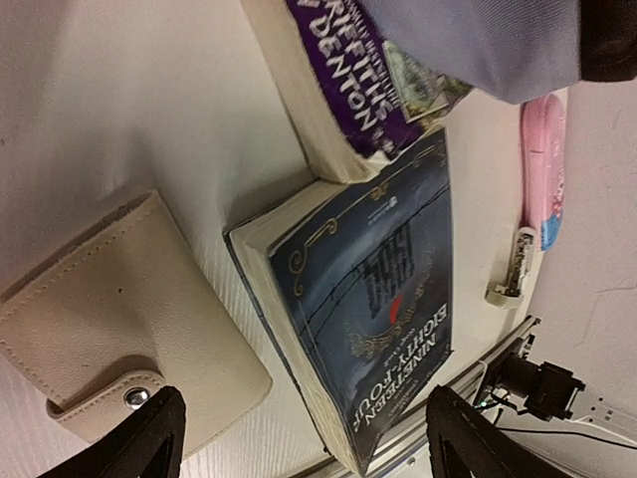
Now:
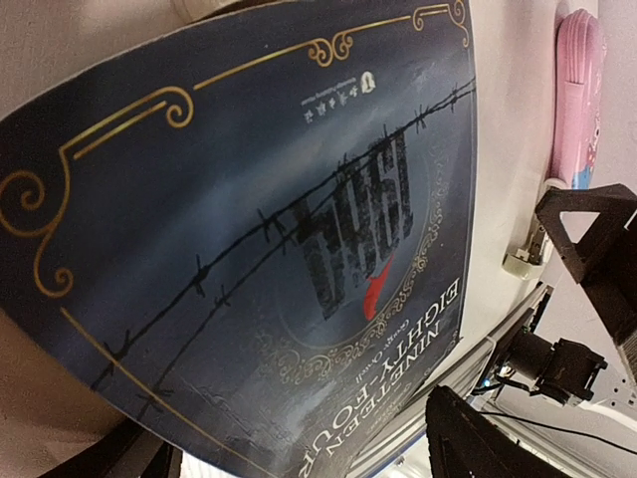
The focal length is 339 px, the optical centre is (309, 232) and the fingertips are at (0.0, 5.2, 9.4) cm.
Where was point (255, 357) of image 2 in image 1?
[343, 334]
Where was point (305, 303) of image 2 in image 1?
[364, 308]
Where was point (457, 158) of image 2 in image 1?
[439, 229]
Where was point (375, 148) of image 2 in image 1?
[396, 232]
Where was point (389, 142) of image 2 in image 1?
[402, 227]
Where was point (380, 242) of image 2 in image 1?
[398, 279]
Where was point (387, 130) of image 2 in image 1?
[401, 222]
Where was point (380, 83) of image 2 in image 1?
[399, 200]
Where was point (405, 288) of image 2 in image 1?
[411, 307]
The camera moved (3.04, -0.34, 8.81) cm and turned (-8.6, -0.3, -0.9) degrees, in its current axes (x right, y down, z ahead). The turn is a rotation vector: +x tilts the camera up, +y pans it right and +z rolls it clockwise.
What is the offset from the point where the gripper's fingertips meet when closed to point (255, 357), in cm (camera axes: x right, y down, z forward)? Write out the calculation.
In image 1: (343, 334)
Lens distortion: too large to triangulate
Estimated depth ~ 7.7 cm
Right of the camera ~ -1.3 cm
Down from the camera ~ 3.0 cm
From the fingertips = (right, down, depth) - fingertips = (-1.3, 3.0, 7.7) - (0.0, 5.2, 9.4) = (-1.3, -2.2, -1.7) cm
Between the fingers? no
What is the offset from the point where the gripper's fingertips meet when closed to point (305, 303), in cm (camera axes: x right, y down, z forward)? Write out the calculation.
In image 1: (364, 308)
Lens distortion: small
Without the rotation = (364, 308) rotated by (8.6, 0.3, 0.9) degrees = (364, 257)
Shift in x = 364 - 305 = 59 px
Pixels from centre = 364 - 309 = 55 px
Depth = (focal length * move right - pixels from centre * move ahead) / shift = (339 * 3.04 - 55 * 8.81) / 59 = (1030.56 - 484.55) / 59 = 546.01 / 59 = 9.3 cm
Right of the camera = (x - centre x) * depth / focal length = (305 - 309) * 9.3 / 339 = -0.1 cm
Down from the camera = (y - centre y) * depth / focal length = (303 - 232) * 9.3 / 339 = 1.9 cm
From the fingertips = (right, down, depth) - fingertips = (-0.1, 1.9, 9.3) - (0.0, 5.2, 9.4) = (-0.1, -3.3, -0.1) cm
Between the fingers? no
